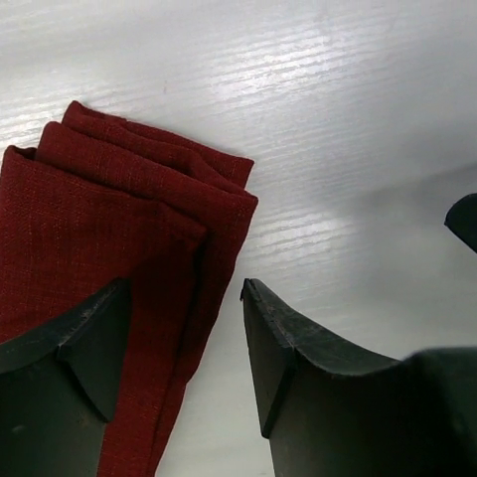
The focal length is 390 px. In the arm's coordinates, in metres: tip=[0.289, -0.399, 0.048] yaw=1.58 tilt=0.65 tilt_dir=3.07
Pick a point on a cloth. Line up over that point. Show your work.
Cloth: pixel (115, 196)
Spot straight below the gripper: (185, 275)
Offset right in the image ≈ -0.027 m
Offset up in the image ≈ 0.033 m
Image right, in the arm's axes = (cos(yaw), sin(yaw)) = (cos(1.58), sin(1.58)) = (-0.009, 1.000)
Image up, in the arm's axes = (-sin(yaw), cos(yaw)) = (-1.000, -0.009)
Move = offset right · image right + offset up · image up = -0.027 · (-0.009, 1.000) + 0.033 · (-1.000, -0.009) = (-0.033, -0.027) m
Goal = tip + move = (0.289, -0.399) + (-0.033, -0.027) = (0.256, -0.426) m
Distance to move = √((-0.033)² + (-0.027)²) = 0.043 m
Lined up before the move (within 0.02 m)? 0.043 ≥ 0.02, so no
